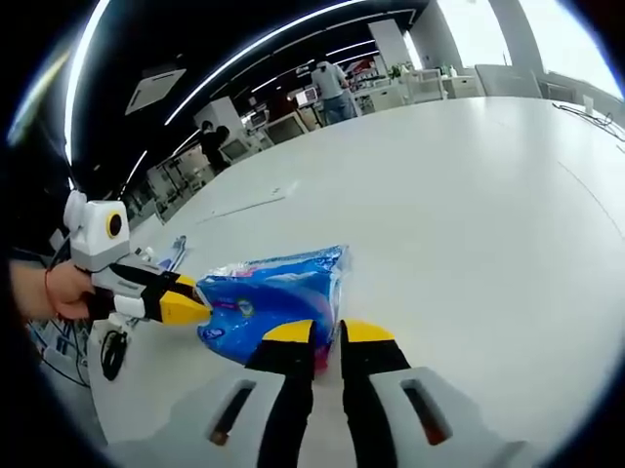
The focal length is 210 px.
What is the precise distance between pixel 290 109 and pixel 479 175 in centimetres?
204.0

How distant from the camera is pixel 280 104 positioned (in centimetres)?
180.3

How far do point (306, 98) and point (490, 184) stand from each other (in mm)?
3363

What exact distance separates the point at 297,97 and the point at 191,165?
10.794 ft

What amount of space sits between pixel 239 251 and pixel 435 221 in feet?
0.778

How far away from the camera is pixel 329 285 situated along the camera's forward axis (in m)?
0.124

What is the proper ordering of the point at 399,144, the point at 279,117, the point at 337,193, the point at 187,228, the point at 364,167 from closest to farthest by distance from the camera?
the point at 337,193, the point at 364,167, the point at 399,144, the point at 187,228, the point at 279,117

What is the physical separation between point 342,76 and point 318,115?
2.641 ft

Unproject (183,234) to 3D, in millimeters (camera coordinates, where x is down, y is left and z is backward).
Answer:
(21, 370, -456)

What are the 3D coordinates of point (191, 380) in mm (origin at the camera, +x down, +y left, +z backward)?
(141, 119, -118)

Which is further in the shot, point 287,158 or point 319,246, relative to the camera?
point 287,158

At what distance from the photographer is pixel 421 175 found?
0.236 meters

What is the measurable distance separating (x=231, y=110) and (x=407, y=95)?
4.492 m

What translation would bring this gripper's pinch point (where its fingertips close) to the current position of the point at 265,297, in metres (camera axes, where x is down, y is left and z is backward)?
(-0.003, 0.054, -0.014)

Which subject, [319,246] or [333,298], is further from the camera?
[319,246]

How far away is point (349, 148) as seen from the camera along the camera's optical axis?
429 millimetres

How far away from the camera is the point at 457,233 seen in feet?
0.481

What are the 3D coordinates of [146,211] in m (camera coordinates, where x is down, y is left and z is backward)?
(-0.230, 2.616, -2.229)

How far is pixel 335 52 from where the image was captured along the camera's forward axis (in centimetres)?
389.9

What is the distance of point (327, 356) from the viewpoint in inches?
4.19

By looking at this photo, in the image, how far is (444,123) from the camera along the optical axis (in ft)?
1.213

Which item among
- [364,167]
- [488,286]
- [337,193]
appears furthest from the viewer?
[364,167]

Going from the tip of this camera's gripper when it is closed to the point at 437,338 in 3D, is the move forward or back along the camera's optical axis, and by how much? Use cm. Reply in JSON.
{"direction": "back", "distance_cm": 3.4}

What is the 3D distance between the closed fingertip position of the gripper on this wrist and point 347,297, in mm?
20

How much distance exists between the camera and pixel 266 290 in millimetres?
139

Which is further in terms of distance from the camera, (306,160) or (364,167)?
(306,160)

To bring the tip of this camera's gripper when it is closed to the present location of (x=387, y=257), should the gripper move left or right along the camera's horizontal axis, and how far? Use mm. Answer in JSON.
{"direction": "right", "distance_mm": 41}
